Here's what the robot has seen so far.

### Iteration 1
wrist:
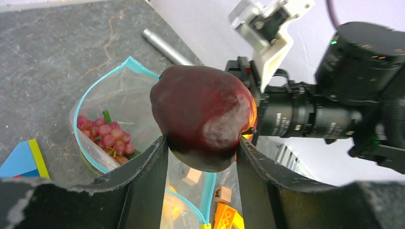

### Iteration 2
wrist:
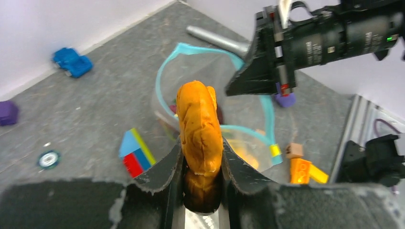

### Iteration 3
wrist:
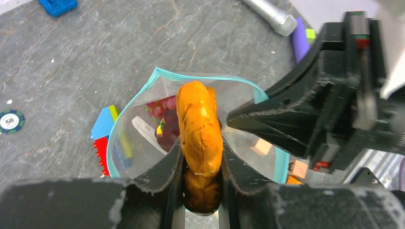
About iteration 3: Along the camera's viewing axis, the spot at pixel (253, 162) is 42.7 cm out.
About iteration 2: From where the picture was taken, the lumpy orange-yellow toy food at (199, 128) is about 9.1 cm away.
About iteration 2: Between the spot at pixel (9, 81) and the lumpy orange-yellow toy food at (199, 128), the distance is 57.7 cm.
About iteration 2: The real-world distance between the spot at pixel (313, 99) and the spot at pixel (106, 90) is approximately 59.3 cm.
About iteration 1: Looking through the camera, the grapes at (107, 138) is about 30.8 cm away.
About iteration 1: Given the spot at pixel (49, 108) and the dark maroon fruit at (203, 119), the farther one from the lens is the spot at pixel (49, 108).
